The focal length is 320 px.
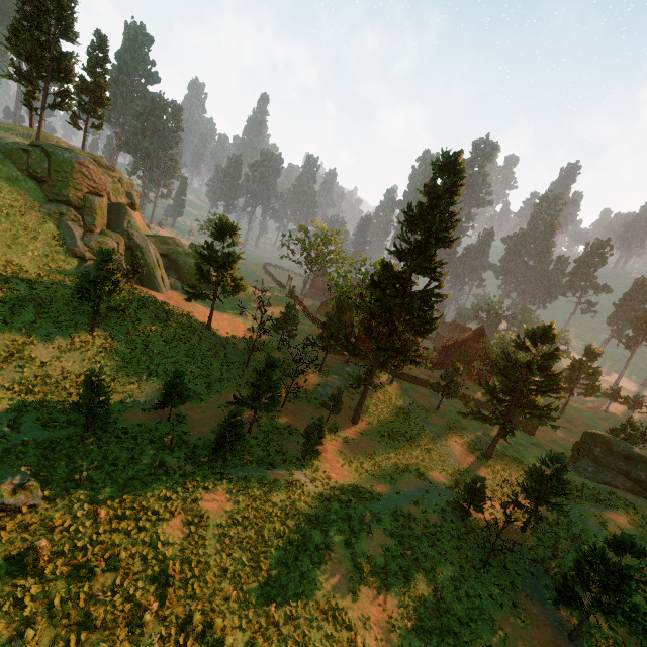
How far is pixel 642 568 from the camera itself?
13.8m

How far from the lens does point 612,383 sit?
72250 millimetres

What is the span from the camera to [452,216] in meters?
26.6

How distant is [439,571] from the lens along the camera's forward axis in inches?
680

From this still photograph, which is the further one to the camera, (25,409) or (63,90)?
(63,90)

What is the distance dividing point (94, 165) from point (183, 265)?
48.7 ft

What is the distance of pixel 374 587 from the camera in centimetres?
1516

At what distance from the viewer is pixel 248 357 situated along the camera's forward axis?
3228cm

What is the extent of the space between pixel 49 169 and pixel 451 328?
2616 inches

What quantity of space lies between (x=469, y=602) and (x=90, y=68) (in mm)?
69687

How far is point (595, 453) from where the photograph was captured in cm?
3209

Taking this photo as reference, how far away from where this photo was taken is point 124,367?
22.3 m

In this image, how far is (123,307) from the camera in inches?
1105

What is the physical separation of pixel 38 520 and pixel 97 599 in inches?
142

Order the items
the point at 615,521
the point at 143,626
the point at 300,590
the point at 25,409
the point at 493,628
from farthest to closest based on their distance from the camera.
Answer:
the point at 615,521 → the point at 25,409 → the point at 493,628 → the point at 300,590 → the point at 143,626

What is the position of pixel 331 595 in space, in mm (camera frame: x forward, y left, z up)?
(13898, -326, -11705)

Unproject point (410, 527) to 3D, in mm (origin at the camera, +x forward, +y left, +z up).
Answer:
(19906, -5381, -12535)

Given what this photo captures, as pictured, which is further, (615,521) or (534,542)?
(615,521)

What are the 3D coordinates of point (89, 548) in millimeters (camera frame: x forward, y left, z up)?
(11086, 8020, -7708)

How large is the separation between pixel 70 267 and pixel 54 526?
26.6 m

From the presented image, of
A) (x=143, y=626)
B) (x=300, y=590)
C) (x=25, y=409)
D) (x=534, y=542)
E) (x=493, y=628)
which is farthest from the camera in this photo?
(x=534, y=542)

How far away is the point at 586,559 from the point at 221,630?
55.4ft
